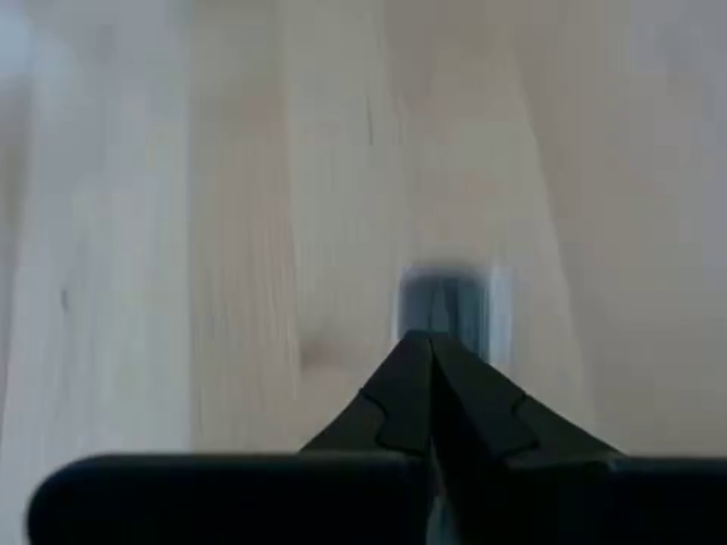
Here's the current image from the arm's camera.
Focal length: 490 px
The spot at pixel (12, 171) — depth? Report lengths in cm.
Depth: 25.1 cm.

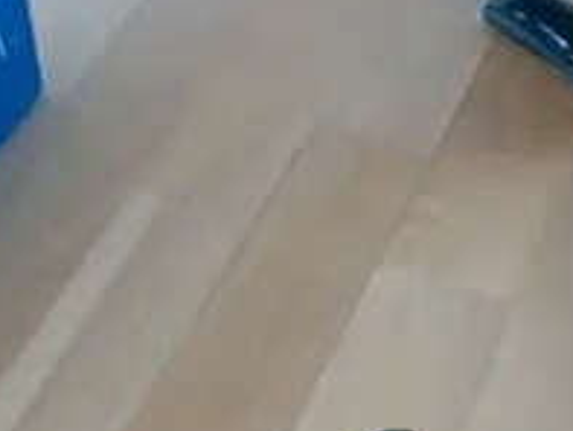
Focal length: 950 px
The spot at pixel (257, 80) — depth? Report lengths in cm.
Depth: 37.1 cm.

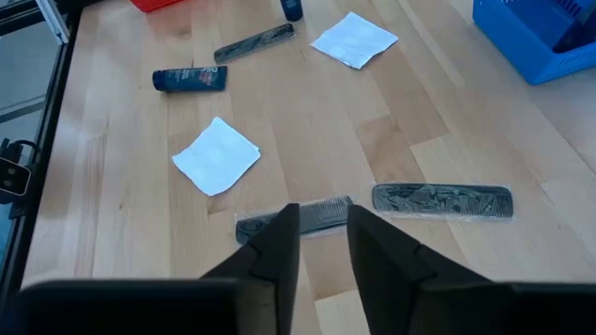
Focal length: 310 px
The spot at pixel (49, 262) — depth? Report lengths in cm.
Depth: 35.8 cm.

